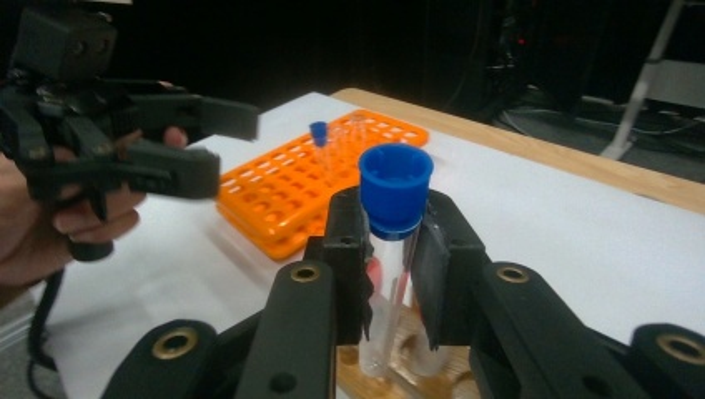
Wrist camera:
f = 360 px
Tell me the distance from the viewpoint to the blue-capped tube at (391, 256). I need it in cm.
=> roughly 8.4 centimetres
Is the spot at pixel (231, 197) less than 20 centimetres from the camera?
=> no
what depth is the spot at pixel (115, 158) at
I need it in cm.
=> roughly 16.7 centimetres
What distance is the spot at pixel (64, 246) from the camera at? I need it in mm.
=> roughly 228 millimetres
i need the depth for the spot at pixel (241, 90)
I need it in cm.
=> roughly 126.8 centimetres
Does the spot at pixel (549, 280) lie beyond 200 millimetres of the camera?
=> yes
